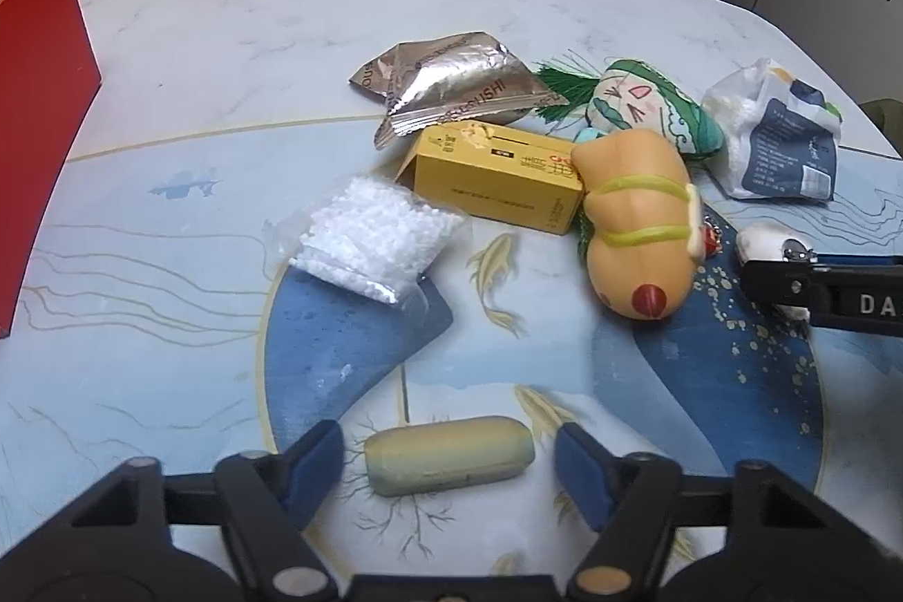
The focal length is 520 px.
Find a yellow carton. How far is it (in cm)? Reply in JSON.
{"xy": [517, 177], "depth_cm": 20.3}
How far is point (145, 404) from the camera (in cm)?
16.3
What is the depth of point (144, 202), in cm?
21.4
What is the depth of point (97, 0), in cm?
35.0
